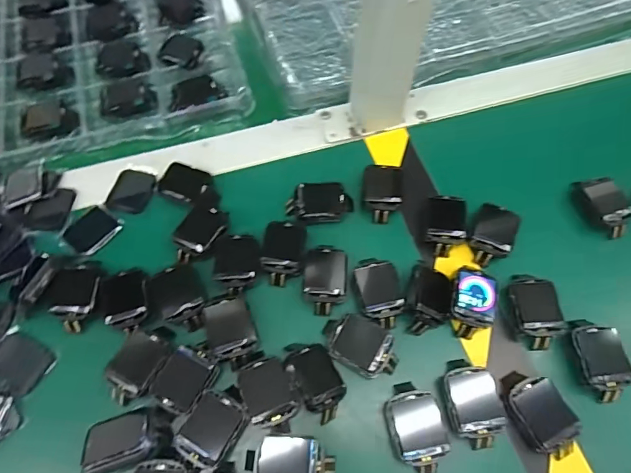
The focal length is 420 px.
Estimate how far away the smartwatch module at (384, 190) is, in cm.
34.6
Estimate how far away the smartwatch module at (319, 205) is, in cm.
33.7
